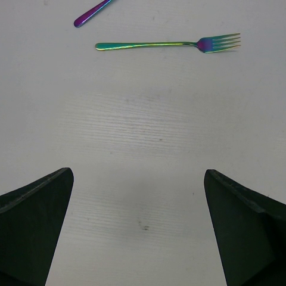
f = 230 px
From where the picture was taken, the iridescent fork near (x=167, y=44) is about 35 cm away.
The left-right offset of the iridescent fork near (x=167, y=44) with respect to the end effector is 3 cm to the right.
